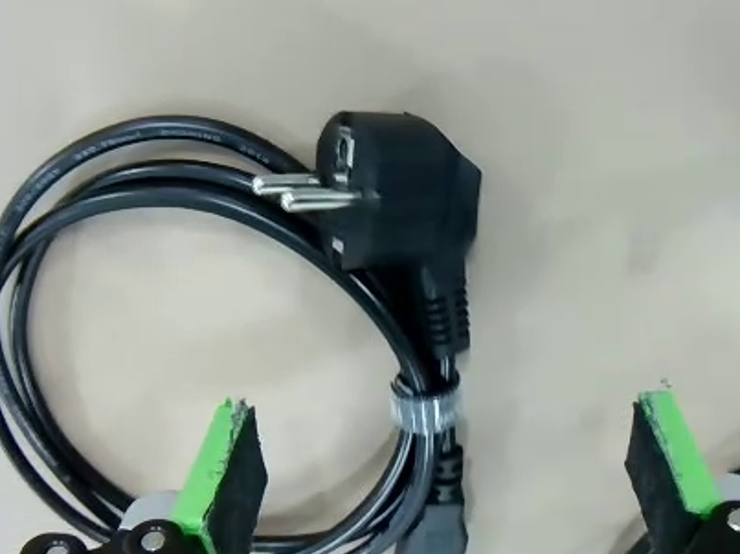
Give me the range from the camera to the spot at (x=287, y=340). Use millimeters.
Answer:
197mm
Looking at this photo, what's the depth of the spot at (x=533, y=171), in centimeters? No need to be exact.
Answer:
17cm
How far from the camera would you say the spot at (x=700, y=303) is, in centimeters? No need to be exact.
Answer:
19cm
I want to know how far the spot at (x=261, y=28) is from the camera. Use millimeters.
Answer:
165mm
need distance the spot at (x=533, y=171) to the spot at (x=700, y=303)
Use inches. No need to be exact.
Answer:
3in
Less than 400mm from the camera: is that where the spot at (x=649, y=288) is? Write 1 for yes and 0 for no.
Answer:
1
